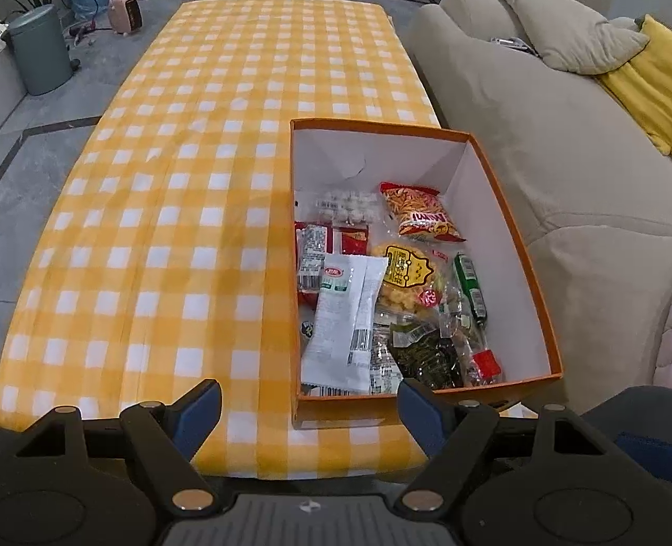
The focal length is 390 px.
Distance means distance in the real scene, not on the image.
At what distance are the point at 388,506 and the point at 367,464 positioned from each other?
30.2 cm

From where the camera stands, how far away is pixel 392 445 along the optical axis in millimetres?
334

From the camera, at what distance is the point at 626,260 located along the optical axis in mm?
515

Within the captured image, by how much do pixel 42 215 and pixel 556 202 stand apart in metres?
1.293

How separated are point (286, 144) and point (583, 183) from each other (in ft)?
1.772

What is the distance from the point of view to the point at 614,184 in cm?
62.0

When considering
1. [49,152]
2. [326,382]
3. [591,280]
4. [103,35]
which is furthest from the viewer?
[103,35]

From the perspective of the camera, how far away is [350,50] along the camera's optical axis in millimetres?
745

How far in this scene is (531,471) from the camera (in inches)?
2.45

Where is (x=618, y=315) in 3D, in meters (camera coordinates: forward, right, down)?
(0.467, 0.422, 0.056)

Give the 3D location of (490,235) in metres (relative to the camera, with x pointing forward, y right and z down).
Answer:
(0.394, 0.165, -0.042)

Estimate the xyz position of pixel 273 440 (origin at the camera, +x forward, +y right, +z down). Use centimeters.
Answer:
(32.4, -5.5, 15.0)

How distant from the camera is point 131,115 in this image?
0.556 metres

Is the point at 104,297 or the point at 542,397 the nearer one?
the point at 104,297

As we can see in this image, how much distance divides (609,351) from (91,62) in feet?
7.098

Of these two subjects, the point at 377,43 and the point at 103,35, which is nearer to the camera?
the point at 377,43

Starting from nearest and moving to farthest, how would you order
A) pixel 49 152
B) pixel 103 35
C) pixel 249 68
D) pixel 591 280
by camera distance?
1. pixel 591 280
2. pixel 249 68
3. pixel 49 152
4. pixel 103 35

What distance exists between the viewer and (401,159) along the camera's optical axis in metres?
0.449

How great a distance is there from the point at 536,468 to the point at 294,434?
29.8 cm

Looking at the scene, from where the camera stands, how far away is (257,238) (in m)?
0.444

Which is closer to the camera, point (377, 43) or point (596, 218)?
point (596, 218)

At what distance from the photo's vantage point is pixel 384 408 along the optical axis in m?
0.275

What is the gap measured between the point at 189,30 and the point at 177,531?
1009 millimetres
